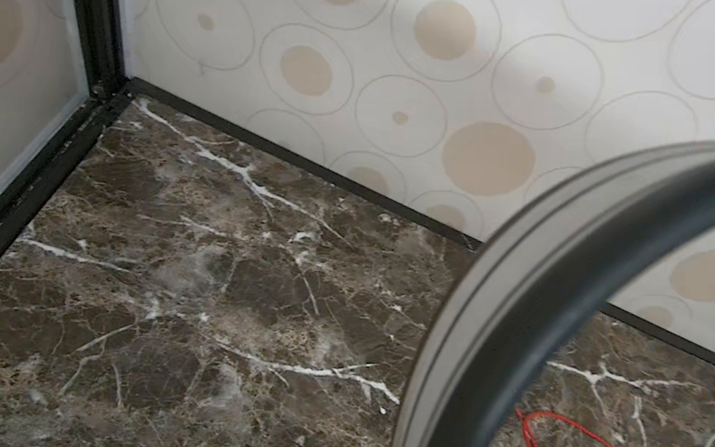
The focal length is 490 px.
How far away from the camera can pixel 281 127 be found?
1.987 ft

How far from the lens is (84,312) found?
44.2cm

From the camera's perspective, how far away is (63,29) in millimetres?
527

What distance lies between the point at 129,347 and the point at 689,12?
540 mm

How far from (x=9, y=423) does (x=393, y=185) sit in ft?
1.41

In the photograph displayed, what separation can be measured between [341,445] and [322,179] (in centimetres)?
28.0

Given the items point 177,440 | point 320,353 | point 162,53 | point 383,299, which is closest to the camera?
point 177,440

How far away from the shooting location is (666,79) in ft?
1.42

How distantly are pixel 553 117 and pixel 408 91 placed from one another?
0.506ft

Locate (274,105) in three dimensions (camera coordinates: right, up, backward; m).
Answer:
(-0.094, 0.128, -0.586)

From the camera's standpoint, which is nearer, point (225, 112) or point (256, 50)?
point (256, 50)

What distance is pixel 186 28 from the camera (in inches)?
21.35

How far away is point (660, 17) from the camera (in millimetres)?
396

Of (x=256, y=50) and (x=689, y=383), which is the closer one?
(x=256, y=50)

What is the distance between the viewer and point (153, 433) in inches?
16.18

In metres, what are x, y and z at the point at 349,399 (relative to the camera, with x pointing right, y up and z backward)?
(-0.005, -0.158, -0.470)

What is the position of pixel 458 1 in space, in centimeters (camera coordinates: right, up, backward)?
(9.3, 18.7, -43.8)

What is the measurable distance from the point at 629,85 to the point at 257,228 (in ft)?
1.29

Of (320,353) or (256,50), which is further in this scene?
(256,50)

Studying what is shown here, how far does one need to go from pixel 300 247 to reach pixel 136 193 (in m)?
0.17

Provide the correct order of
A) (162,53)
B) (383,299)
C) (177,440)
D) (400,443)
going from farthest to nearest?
(162,53)
(383,299)
(177,440)
(400,443)

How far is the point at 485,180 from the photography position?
58.1 cm

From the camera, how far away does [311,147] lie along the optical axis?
618 millimetres
